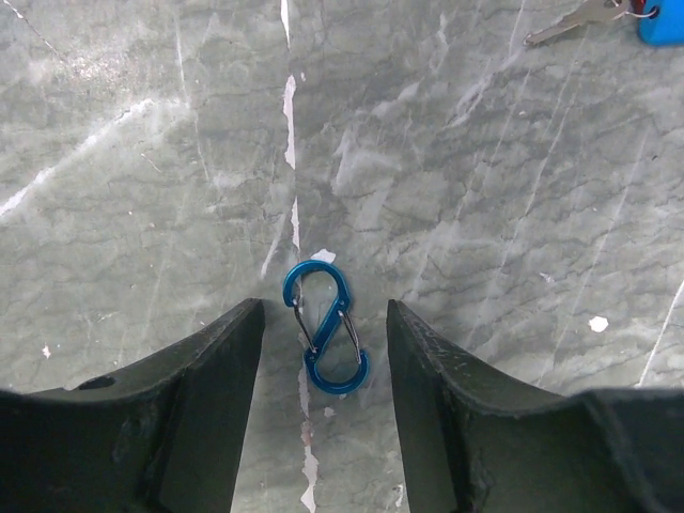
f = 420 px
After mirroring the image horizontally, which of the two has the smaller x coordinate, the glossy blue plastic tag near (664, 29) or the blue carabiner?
the glossy blue plastic tag
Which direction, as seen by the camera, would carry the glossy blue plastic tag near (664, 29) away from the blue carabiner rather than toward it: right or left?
right
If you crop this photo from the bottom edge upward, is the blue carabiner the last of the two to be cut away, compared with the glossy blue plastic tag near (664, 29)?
no
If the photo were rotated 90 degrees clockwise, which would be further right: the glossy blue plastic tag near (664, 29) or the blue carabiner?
the glossy blue plastic tag
